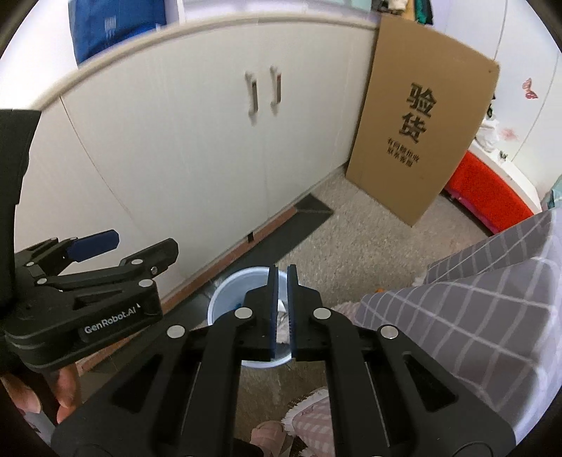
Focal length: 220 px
Input: Estimate the distance between the camera and point (x=454, y=188). I need it in cm.
Output: approx. 91.5 centimetres
Input: So how far is point (x=265, y=307) from point (x=265, y=390)? I need it in cm.
Output: approx. 69.1 centimetres
Input: Camera-to-point (x=265, y=390) range? I need it in cm.
Output: approx. 53.4 centimetres
Input: Range to point (x=319, y=183)? I need it in cm.
Output: approx. 102.2 centimetres
Input: I'm trying to figure out if point (x=410, y=347) or point (x=265, y=307) is closer to the camera. Which?
Output: point (x=410, y=347)
